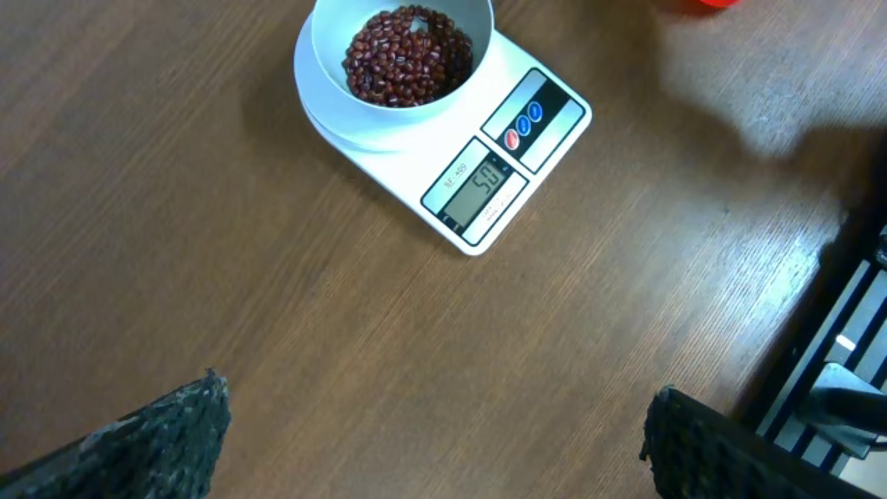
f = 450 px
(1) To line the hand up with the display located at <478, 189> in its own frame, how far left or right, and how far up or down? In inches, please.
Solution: 1.0 to the right and 1.5 down
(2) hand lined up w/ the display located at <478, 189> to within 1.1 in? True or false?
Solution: false
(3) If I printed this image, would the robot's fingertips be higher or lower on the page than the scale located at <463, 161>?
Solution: lower
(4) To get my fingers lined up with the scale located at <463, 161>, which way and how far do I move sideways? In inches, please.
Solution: 0.6 to the right
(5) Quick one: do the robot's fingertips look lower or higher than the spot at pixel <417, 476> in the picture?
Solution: higher
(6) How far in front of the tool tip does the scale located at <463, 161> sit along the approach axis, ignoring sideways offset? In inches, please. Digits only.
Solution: 10.5
